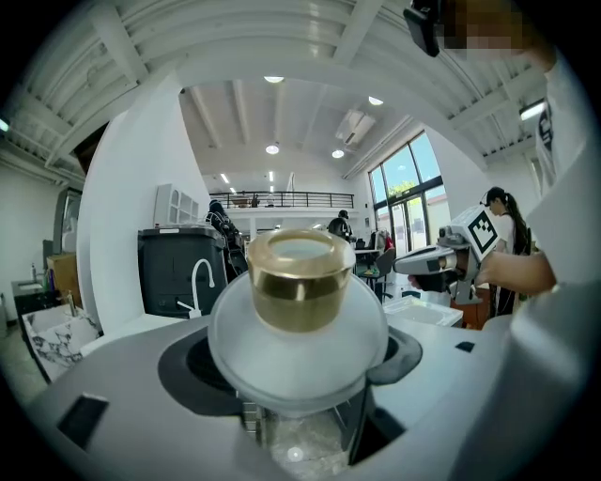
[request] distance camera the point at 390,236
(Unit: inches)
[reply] 183.9in
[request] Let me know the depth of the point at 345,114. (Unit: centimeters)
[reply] 356.5cm
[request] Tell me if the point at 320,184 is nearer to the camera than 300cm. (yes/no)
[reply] no
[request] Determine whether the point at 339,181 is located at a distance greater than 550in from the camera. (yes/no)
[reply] no
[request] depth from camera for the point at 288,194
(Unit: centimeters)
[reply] 579.8cm
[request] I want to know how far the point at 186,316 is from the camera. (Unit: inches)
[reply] 25.4in
